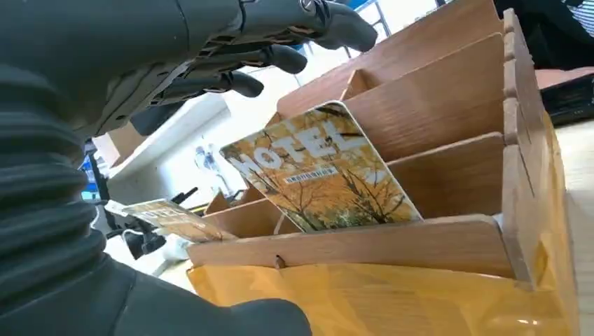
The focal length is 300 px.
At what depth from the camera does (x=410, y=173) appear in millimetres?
119

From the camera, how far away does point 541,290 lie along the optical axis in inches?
3.07

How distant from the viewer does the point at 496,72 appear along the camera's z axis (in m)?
0.146

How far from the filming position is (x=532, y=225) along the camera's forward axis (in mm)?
86

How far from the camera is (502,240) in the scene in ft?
0.255

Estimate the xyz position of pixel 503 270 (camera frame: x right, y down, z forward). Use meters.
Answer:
(0.056, 0.028, 0.082)

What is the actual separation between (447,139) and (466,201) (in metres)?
0.068

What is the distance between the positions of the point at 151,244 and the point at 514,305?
0.490m

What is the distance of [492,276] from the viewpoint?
0.278 feet

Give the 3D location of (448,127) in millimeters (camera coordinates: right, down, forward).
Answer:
(83, -24, 168)

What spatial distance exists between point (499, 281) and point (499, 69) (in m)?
0.109

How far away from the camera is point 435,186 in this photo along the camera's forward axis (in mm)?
117

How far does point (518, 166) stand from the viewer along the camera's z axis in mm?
86

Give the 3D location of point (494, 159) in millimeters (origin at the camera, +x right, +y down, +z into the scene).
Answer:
(66, -4, 102)

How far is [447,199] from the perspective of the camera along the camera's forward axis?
117 millimetres

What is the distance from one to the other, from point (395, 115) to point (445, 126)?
2.9 centimetres
